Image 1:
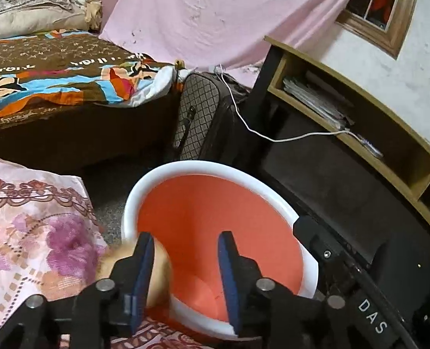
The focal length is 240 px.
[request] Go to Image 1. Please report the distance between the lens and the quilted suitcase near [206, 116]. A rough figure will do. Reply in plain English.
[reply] It's about 803 millimetres away.
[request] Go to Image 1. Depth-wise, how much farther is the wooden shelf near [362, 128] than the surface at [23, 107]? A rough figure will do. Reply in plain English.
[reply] 213 millimetres.
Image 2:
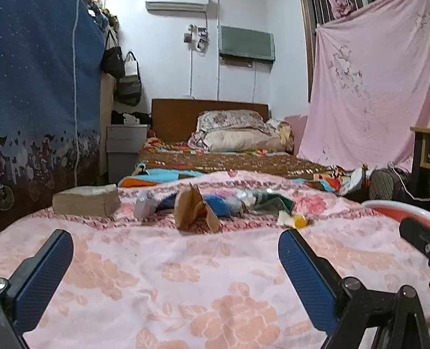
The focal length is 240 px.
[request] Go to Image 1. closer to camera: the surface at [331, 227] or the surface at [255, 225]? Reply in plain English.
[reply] Looks like the surface at [255, 225].
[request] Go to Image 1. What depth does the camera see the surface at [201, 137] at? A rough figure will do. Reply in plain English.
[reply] Maybe 836 millimetres.
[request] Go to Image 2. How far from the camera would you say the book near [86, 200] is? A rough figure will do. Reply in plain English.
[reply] 325 millimetres.
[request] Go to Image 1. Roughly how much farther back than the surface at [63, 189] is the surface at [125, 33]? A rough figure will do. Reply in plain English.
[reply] It's 1106 millimetres farther away.
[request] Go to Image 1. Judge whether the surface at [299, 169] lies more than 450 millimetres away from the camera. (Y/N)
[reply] Y
